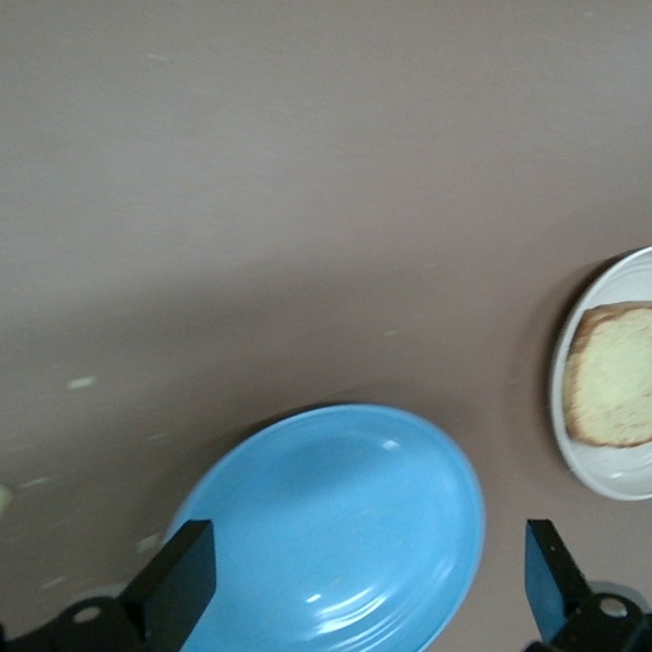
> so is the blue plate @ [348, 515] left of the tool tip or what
Yes
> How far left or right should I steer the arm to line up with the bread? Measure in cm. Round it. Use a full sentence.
Measured left/right from the fingertips, the bread sits 18 cm right.
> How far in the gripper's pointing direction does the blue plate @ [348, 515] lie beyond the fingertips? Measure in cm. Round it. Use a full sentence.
Measured along the approach axis, the fingertips are short of the blue plate @ [348, 515] by 17 cm.
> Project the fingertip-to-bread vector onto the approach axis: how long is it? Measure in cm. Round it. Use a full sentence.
Looking down the gripper's axis, the fingertips are behind the bread by 23 cm.
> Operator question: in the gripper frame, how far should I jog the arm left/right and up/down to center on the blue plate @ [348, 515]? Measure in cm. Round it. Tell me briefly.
Move 3 cm left and 7 cm down.
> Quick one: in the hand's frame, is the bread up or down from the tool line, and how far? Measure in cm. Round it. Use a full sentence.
In the wrist camera image, the vertical offset of the bread from the gripper's pointing line is 2 cm up.
